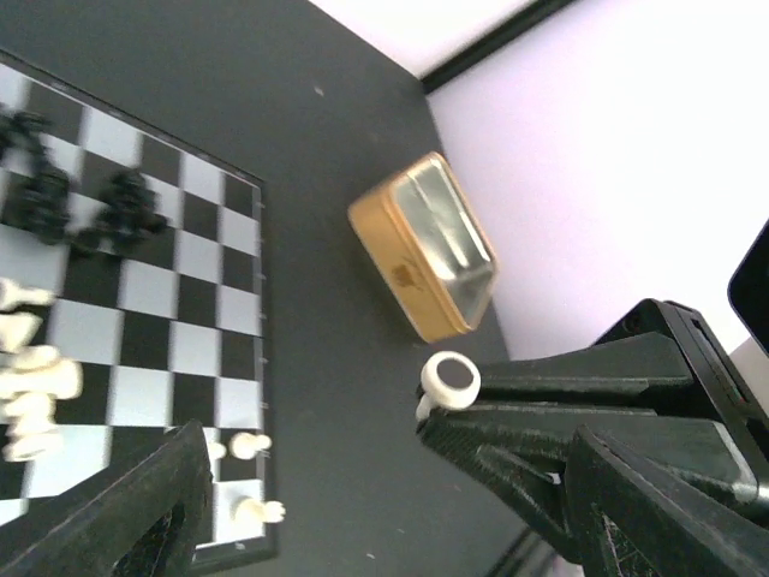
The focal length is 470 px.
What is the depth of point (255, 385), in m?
0.319
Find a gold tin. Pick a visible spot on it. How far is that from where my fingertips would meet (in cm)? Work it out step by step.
Where the fingertips would meet: pixel (389, 454), depth ~ 9.6 cm
Gold tin: pixel (441, 227), depth ~ 65.4 cm
Forward = object depth - fingertip depth = 65.4 - 9.6 = 55.8 cm
Right of the fingertips ~ 7.6 cm
Down from the fingertips ~ -12.1 cm
Distance = sqrt(forward**2 + right**2 + down**2) = sqrt(55.8**2 + 7.6**2 + (-12.1)**2) = 57.6 cm
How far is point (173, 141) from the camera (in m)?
0.330
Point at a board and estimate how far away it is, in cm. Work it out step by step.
Position in the image: (164, 325)
Opposite edges: (46, 289), (262, 289)
Apparent size = 262 - 46 = 216 px
Physical size ~ 13.8 cm
Depth = focal length * physical size / apparent size = 470 * 13.8 / 216 = 30.0 cm
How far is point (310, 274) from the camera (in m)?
0.422
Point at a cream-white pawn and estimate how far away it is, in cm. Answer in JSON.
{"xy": [246, 445], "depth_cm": 29.2}
